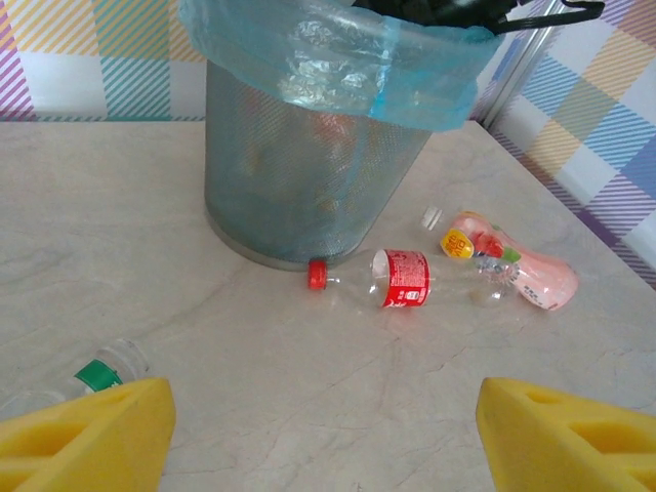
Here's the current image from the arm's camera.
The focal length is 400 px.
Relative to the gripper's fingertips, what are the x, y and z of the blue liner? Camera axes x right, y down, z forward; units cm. (0.3, -15.9, 16.0)
